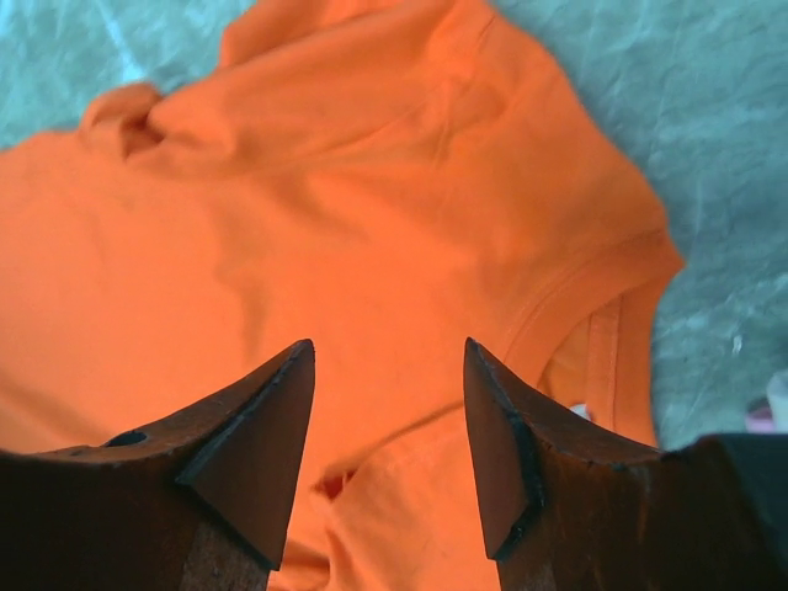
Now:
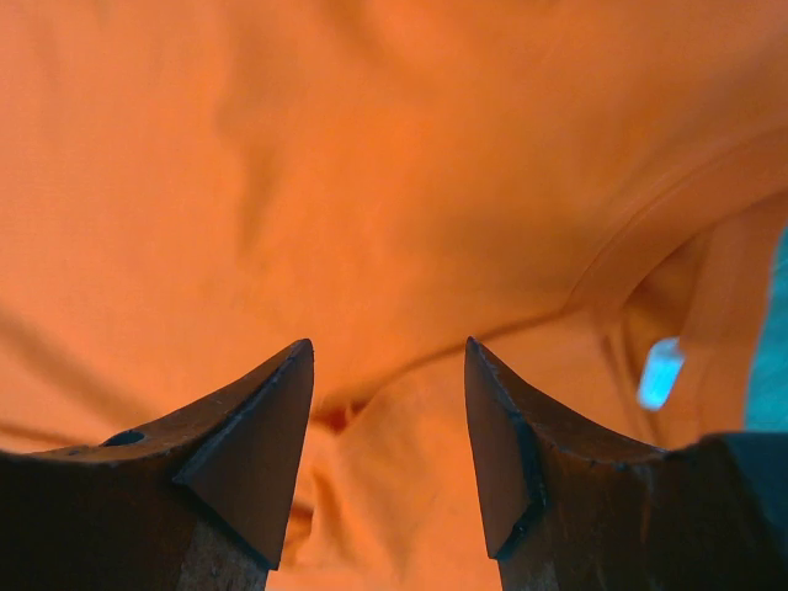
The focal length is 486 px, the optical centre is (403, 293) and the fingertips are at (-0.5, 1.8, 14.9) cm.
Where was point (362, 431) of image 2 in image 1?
[355, 495]
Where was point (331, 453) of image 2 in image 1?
[332, 515]
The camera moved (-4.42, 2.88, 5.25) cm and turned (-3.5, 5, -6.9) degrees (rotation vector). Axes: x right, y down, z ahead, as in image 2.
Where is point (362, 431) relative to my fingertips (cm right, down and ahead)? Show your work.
In image 1: (355, 495)
Lens distortion: small
With the camera's turn undone = (355, 495) rotated by (3.5, -5, 6.9) degrees = (291, 454)
Shift in x = 291 − 362 = -71 px
Pixels from centre = 291 − 403 = -112 px
Depth = (focal length × move right − pixels from centre × move ahead) ÷ shift = (486 × (-4.42) − (-112) × 5.25) ÷ (-71) = (-2148.12 − (-588)) ÷ (-71) = -1560.12 ÷ (-71) = 22.0 cm
Right of the camera = (x − centre x) × depth ÷ focal length = (362 − 403) × 22.0 ÷ 486 = -1.9 cm
Down from the camera = (y − centre y) × depth ÷ focal length = (431 − 293) × 22.0 ÷ 486 = 6.2 cm
Offset = (right, down, depth) − fingertips = (-1.9, 6.2, 22.0) − (-0.5, 1.8, 14.9) = (-1.4, 4.4, 7.1) cm
Between the fingers? no
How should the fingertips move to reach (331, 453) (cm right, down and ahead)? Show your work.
In image 1: (332, 515)
Lens distortion: small
With the camera's turn undone = (332, 515) rotated by (3.5, -5, 6.9) degrees = (266, 471)
Shift in x = 266 − 331 = -65 px
Pixels from centre = 266 − 403 = -137 px
Depth = (focal length × move right − pixels from centre × move ahead) ÷ shift = (486 × (-4.42) − (-137) × 5.25) ÷ (-65) = (-2148.12 − (-719.25)) ÷ (-65) = -1428.87 ÷ (-65) = 22.0 cm
Right of the camera = (x − centre x) × depth ÷ focal length = (331 − 403) × 22.0 ÷ 486 = -3.3 cm
Down from the camera = (y − centre y) × depth ÷ focal length = (453 − 293) × 22.0 ÷ 486 = 7.2 cm
Offset = (right, down, depth) − fingertips = (-3.3, 7.2, 22.0) − (-0.5, 1.8, 14.9) = (-2.8, 5.4, 7.1) cm
Between the fingers? no
